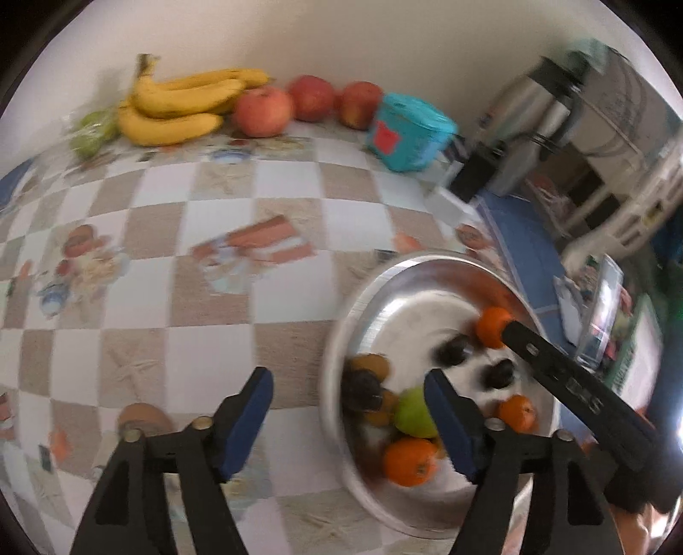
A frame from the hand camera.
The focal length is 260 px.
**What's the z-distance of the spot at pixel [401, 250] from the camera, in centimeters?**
approximately 24.2 centimeters

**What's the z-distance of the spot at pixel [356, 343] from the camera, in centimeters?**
approximately 17.8 centimeters

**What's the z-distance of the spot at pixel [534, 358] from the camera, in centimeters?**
approximately 12.5 centimeters

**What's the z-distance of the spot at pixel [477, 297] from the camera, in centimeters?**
approximately 23.3 centimeters

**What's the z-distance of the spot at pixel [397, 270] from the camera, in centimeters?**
approximately 19.1 centimeters

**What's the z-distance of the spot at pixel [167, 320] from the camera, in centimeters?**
approximately 16.0 centimeters

